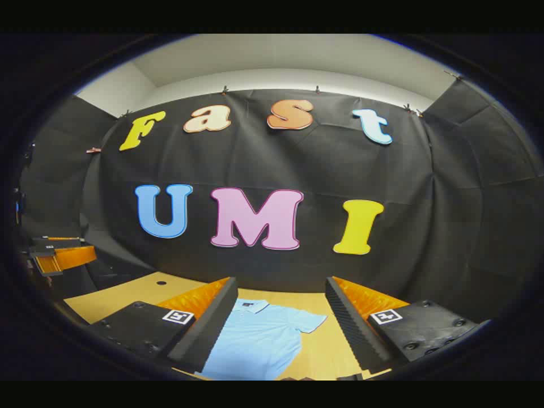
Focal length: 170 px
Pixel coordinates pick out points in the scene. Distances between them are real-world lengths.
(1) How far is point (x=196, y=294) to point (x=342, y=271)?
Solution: It's about 75.2 centimetres.
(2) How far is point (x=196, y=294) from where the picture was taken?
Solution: I'd estimate 10.0 centimetres.
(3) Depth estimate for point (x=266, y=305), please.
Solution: I'd say 64.0 centimetres.
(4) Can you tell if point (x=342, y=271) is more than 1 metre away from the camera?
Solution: No.
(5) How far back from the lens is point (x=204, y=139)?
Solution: 66.4 centimetres from the camera.
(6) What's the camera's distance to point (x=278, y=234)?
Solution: About 67.7 centimetres from the camera.
